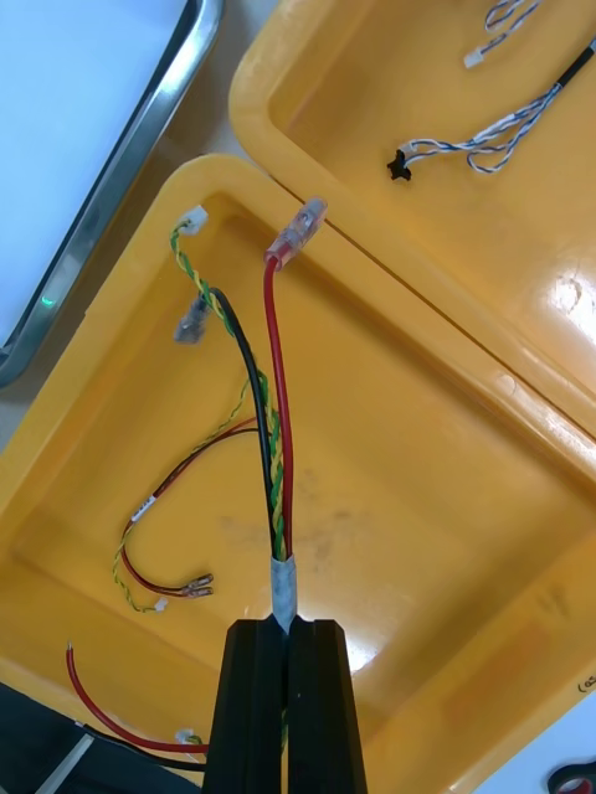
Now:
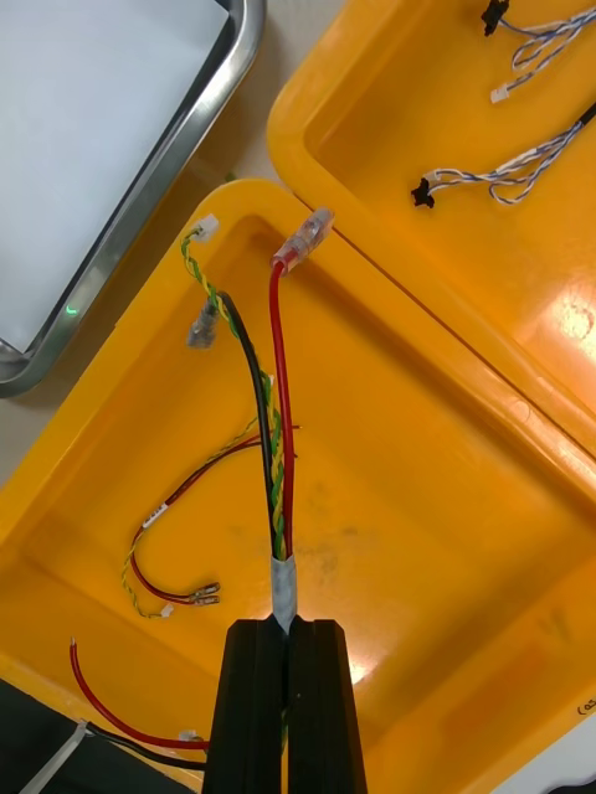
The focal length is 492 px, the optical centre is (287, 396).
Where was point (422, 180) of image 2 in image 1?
[398, 152]
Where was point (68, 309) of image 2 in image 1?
[44, 300]
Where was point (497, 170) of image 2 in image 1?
[474, 138]
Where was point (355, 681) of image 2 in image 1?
[355, 670]
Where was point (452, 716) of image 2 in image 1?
[454, 699]
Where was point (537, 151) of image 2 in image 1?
[515, 117]
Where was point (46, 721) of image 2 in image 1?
[59, 721]
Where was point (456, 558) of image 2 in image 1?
[451, 540]
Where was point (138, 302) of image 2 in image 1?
[107, 287]
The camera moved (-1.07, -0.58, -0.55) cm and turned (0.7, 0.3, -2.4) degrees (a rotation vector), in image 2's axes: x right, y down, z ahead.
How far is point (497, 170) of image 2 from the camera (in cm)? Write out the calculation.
Match in image 1: (474, 138)
Lens distortion: small
Without the rotation = (474, 138) rotated by (-0.7, -0.3, 2.4) degrees = (480, 154)
Parallax in x = 480 - 497 = -17 px
Pixels from centre = 480 - 287 = 193 px
Depth = (focal length · move right - pixels from centre · move ahead) / parallax = (492 · (-1.07) - 193 · (-0.55)) / (-17) = (-526.44 - (-106.15)) / (-17) = -420.29 / (-17) = 24.7 cm
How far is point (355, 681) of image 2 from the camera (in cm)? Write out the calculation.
Match in image 1: (355, 670)
Lens distortion: small
Without the rotation = (355, 670) rotated by (-0.7, -0.3, 2.4) degrees = (341, 680)
Parallax in x = 341 - 355 = -14 px
Pixels from centre = 341 - 287 = 54 px
Depth = (focal length · move right - pixels from centre · move ahead) / parallax = (492 · (-1.07) - 54 · (-0.55)) / (-14) = (-526.44 - (-29.7)) / (-14) = -496.74 / (-14) = 35.5 cm
